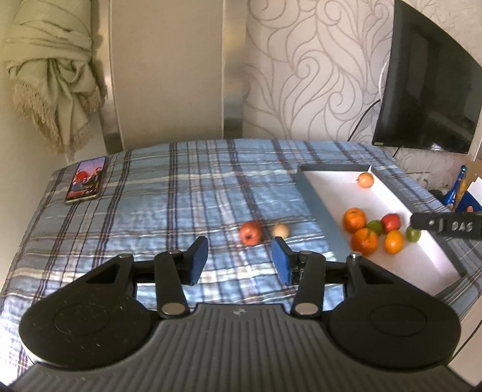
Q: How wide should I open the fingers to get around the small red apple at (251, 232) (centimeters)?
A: 3.0 cm
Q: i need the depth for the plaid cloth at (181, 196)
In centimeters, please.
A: 36.7 cm
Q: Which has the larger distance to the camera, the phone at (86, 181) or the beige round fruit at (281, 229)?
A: The phone
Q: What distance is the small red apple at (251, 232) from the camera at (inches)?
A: 10.9 in
